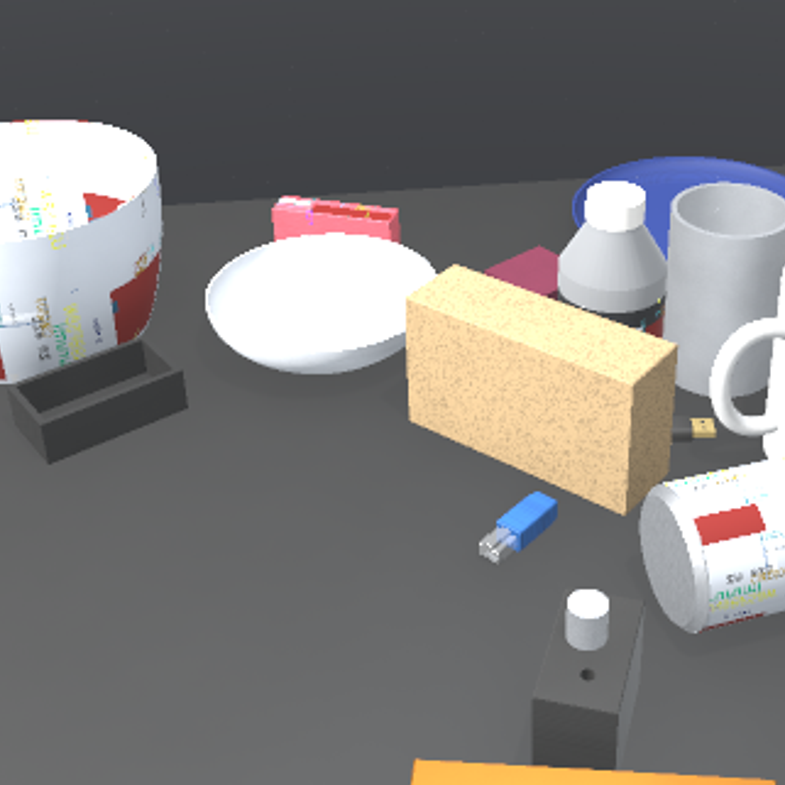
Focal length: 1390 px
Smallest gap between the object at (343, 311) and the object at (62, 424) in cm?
3.0
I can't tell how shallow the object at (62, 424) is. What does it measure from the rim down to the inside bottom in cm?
2.2
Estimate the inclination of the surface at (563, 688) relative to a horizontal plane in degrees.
1
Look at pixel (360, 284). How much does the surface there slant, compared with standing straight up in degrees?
54
